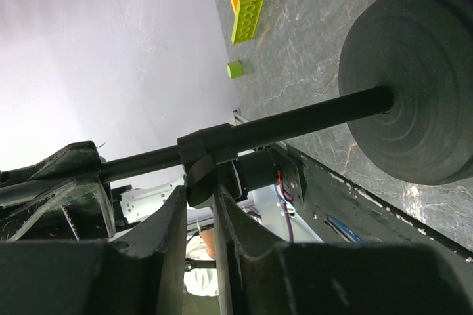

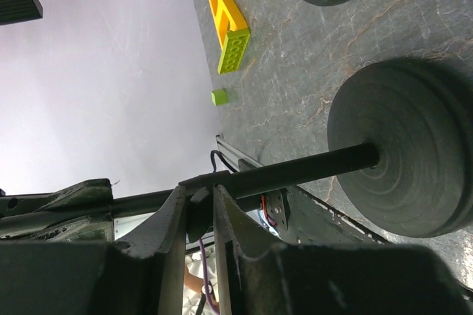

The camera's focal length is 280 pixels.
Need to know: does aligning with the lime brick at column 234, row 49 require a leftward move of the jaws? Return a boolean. false
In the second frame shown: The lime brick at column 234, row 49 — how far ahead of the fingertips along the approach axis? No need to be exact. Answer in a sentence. That'd be 12 in.
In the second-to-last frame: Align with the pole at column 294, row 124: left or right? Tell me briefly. Looks like right.
